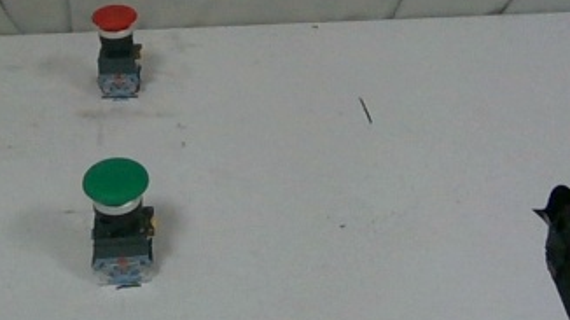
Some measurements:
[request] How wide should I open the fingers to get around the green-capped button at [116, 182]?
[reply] about 3.6 centimeters
